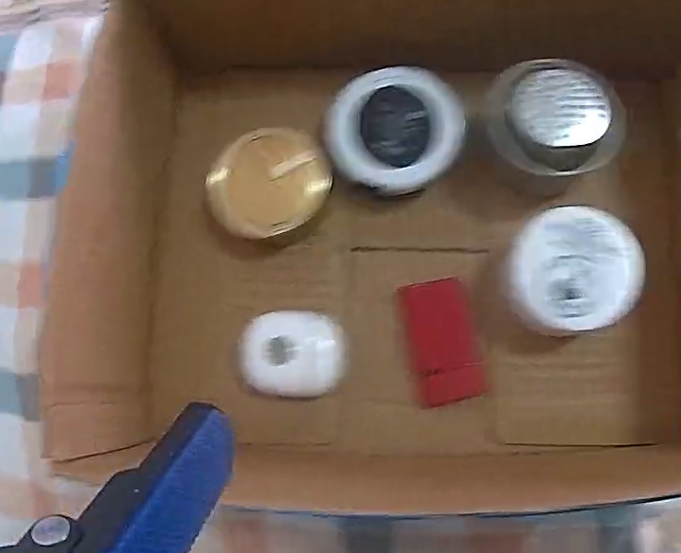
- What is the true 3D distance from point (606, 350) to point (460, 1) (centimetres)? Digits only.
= 21
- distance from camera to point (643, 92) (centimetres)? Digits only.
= 33
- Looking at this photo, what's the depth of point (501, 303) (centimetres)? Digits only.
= 32
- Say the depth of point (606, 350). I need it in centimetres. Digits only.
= 31
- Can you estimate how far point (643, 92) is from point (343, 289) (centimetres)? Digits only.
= 23
